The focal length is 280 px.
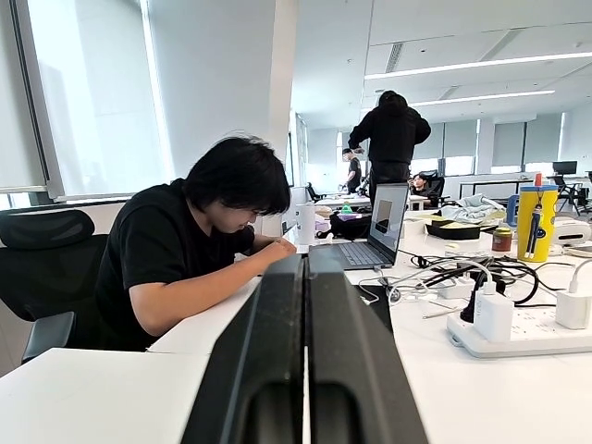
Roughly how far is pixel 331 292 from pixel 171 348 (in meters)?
0.469

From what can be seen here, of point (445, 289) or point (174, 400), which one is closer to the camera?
point (174, 400)

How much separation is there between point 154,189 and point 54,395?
496 millimetres

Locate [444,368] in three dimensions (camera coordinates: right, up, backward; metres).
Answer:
(0.186, -0.164, -0.366)

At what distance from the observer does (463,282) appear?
58.7 centimetres

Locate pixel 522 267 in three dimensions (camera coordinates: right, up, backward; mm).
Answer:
(565, -64, -720)

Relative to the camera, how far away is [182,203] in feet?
2.343

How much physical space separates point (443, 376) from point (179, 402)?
1.060 ft

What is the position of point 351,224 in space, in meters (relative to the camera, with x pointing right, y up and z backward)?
(0.220, 0.081, -1.229)

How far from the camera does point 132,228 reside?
61.7 centimetres

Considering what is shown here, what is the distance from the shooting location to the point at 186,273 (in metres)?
0.650

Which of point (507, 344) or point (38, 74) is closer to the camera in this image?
point (507, 344)

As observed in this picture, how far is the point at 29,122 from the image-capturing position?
144.0 cm

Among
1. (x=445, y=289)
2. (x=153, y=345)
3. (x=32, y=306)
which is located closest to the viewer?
(x=153, y=345)

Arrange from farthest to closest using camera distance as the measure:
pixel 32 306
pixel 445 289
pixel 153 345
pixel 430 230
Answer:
pixel 430 230, pixel 32 306, pixel 445 289, pixel 153 345

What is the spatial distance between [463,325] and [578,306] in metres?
0.150

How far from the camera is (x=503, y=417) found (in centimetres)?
28.4

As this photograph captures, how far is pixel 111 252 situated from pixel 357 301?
75.3cm

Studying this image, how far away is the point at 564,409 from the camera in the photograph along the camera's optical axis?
11.23 inches

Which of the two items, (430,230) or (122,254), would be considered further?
(430,230)

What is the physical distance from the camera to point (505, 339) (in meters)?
0.375

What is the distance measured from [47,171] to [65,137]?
242mm

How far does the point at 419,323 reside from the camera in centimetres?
49.0
